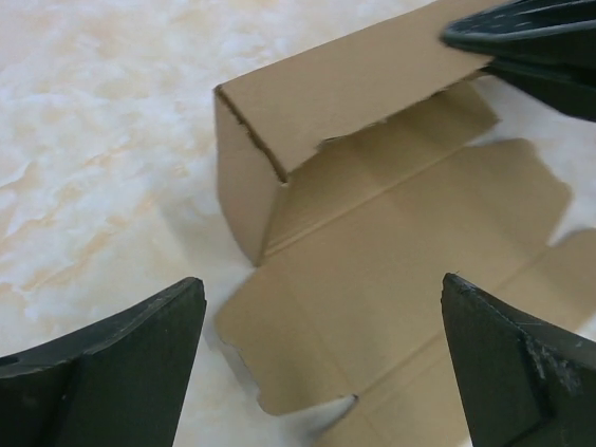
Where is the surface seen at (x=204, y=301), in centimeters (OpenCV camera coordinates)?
(-3.3, 2.8, 14.9)

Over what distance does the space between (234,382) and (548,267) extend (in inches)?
8.41

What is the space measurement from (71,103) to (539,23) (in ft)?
0.86

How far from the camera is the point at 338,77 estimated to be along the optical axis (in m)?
0.18

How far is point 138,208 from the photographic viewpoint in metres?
0.24

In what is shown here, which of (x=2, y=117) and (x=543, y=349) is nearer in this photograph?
(x=543, y=349)

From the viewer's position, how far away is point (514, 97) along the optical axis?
0.33 metres

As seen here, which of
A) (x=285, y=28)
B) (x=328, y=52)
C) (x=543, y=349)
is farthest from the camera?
(x=285, y=28)

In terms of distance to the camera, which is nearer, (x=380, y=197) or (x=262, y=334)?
(x=262, y=334)

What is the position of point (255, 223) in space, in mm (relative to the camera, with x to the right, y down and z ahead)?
(-20, 0, 200)

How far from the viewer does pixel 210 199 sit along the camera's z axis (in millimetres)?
248

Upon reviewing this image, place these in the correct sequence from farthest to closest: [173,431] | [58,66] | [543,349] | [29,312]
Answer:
[58,66]
[29,312]
[173,431]
[543,349]

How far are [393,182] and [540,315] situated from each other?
0.12m

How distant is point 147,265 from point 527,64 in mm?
216

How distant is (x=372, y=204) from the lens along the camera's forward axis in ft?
0.86

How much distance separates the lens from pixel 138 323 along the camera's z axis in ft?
0.33

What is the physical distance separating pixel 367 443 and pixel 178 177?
0.18 meters

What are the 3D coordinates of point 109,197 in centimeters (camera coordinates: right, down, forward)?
(-10.7, -1.5, 23.9)

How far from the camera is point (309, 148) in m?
0.15

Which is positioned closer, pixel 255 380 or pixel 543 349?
pixel 543 349

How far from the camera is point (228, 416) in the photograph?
20.1 centimetres

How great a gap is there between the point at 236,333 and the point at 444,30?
18.7 centimetres

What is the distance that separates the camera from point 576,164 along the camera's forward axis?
309 millimetres
